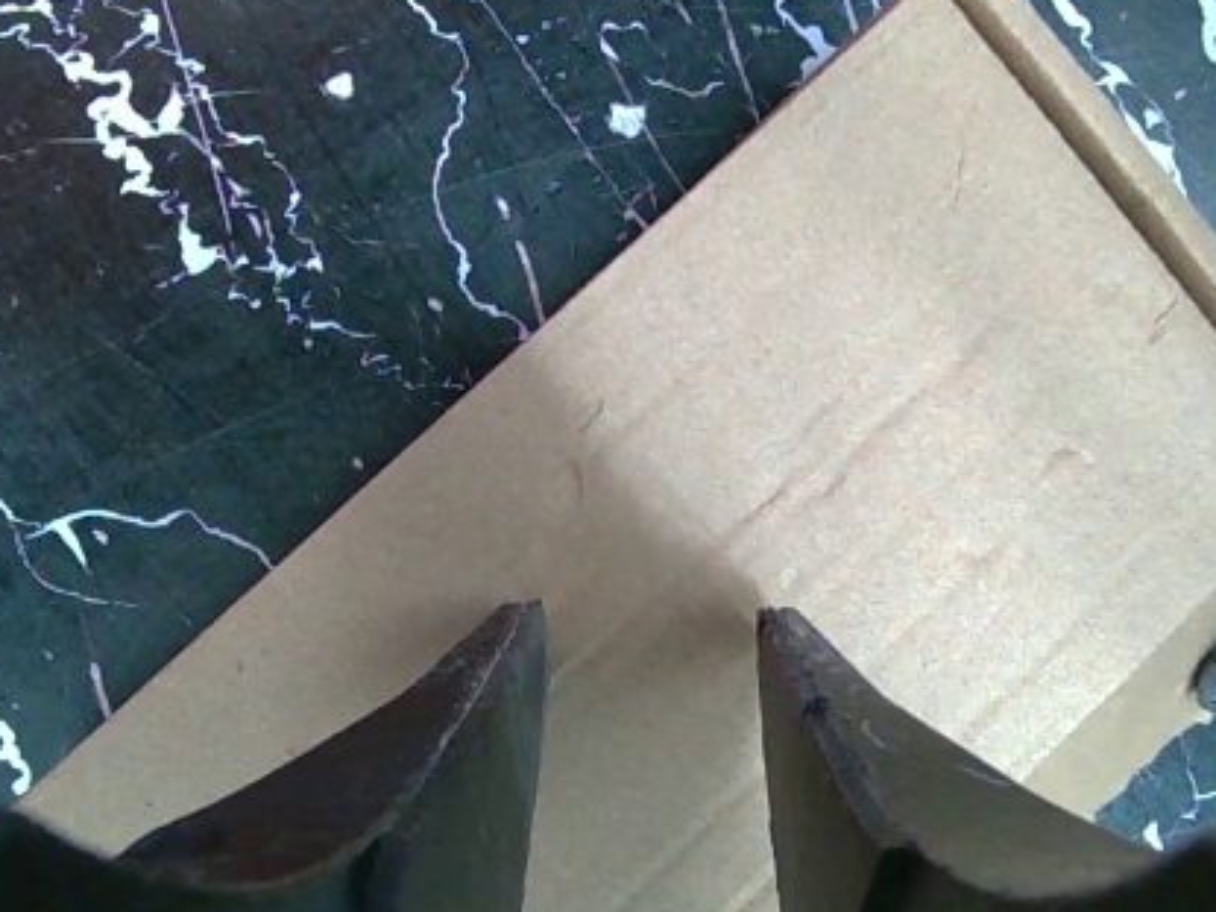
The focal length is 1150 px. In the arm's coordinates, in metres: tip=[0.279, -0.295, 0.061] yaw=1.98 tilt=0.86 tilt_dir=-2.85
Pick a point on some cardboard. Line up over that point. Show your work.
Cardboard: at (930, 385)
Spot straight below the gripper: (648, 633)
Error right in the picture ≈ 0.038 m
Error up in the picture ≈ 0.034 m
Picture right, in the arm's axes = (cos(yaw), sin(yaw)) = (cos(1.98), sin(1.98)) = (-0.398, 0.917)
Picture up, in the arm's axes = (-sin(yaw), cos(yaw)) = (-0.917, -0.398)
Move = error right · picture right + error up · picture up = 0.038 · (-0.398, 0.917) + 0.034 · (-0.917, -0.398) = (-0.046, 0.021) m
Goal = tip + move = (0.279, -0.295) + (-0.046, 0.021) = (0.233, -0.274) m
Distance to move = √((-0.046)² + 0.021²) = 0.051 m
Lined up before moving (within 0.02 m)? 0.051 ≥ 0.02, so no
